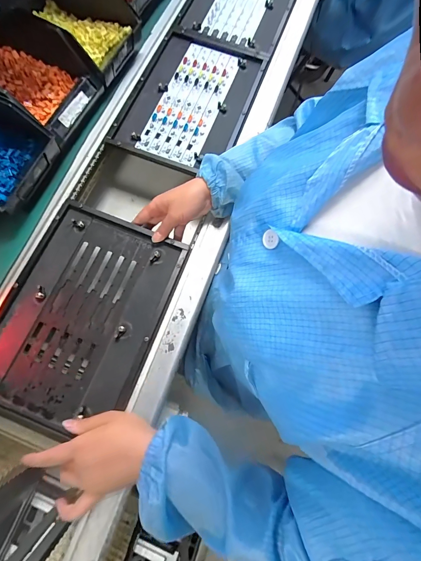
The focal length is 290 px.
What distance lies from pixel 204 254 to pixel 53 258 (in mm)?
249

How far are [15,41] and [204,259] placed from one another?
514 mm

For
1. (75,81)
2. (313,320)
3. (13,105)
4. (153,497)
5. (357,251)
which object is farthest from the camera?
(75,81)

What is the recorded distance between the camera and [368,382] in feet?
0.676

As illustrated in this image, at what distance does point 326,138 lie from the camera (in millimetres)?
284

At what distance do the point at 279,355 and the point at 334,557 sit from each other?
17.9 centimetres

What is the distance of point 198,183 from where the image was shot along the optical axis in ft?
1.430

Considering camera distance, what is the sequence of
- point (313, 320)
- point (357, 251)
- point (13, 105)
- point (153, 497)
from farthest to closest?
point (13, 105) → point (153, 497) → point (313, 320) → point (357, 251)

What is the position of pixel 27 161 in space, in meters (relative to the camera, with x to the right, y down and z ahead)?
(-0.315, -0.206, 0.473)

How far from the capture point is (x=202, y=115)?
1.841 feet

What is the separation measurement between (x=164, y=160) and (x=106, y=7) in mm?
338

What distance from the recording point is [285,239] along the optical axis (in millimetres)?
260

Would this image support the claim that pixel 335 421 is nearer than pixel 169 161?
Yes

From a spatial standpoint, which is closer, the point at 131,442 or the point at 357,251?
the point at 357,251

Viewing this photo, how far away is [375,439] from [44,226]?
0.515m

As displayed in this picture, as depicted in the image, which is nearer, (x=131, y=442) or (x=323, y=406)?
(x=323, y=406)

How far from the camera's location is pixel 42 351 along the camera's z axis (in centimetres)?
43.4

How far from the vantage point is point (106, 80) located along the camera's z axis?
0.514 m

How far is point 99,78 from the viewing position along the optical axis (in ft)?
1.646

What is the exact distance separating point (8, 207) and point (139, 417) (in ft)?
1.193

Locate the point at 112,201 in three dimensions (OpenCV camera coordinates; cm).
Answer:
(-21.4, -17.3, 60.8)

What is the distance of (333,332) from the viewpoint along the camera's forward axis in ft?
0.747

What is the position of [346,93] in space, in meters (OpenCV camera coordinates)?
(0.139, -0.193, 0.289)
